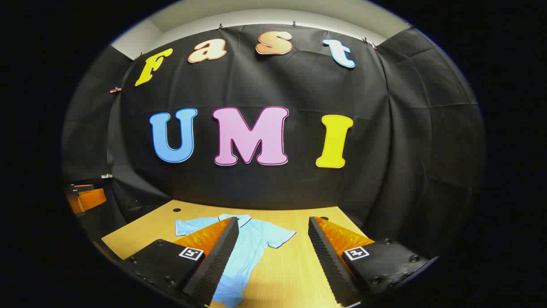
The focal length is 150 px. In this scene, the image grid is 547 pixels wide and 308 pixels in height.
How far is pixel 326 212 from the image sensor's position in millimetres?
738

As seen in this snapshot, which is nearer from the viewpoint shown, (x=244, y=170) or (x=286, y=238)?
(x=286, y=238)

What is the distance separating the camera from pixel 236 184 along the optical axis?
0.721m

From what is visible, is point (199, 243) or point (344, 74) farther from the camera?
point (344, 74)

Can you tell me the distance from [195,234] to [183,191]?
825 millimetres

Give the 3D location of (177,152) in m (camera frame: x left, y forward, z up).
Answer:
(0.503, 0.635, 0.008)

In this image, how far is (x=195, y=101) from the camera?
2.037ft

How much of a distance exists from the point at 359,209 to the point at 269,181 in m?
0.631

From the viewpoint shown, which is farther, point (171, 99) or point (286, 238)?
point (171, 99)

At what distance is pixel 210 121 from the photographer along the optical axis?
0.640 m

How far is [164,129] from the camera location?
1.975 feet

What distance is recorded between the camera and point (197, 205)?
76.1cm

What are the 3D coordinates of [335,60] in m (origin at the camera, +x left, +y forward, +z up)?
(-0.371, 0.630, 0.636)

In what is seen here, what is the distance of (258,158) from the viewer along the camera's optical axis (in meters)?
0.688

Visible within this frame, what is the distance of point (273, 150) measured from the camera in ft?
2.250

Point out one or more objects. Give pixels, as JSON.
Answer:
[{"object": "table", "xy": [290, 268]}]

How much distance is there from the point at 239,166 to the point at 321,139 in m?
0.430

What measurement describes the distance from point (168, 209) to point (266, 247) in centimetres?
63.7
